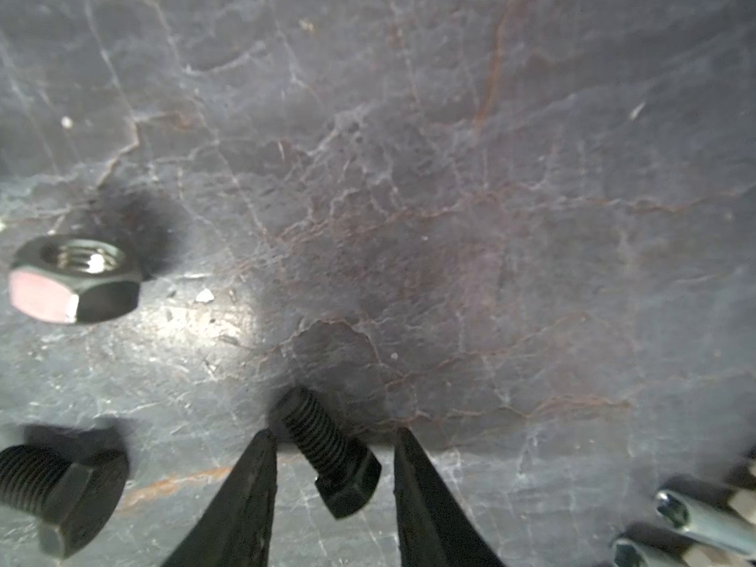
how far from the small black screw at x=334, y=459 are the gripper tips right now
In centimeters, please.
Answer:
0.7 cm.
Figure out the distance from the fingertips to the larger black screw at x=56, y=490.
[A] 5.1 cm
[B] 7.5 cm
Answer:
B
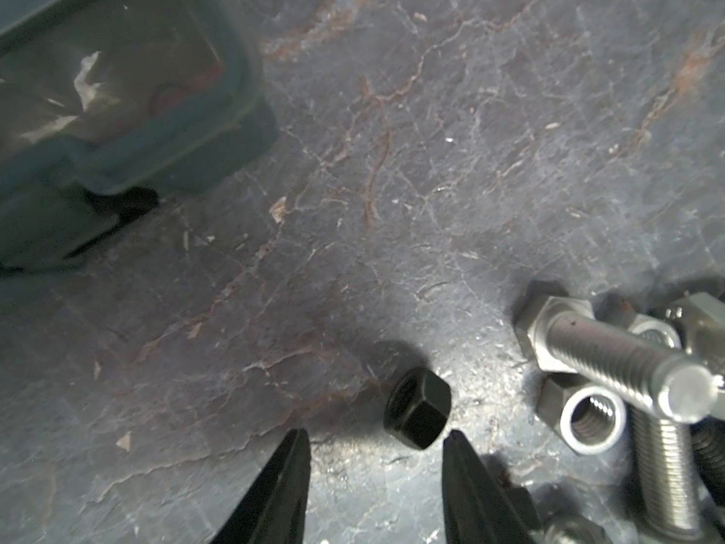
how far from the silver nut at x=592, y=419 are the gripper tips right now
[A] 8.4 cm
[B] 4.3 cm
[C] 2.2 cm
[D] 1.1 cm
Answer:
A
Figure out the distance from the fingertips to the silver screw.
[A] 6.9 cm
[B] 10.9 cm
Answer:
A
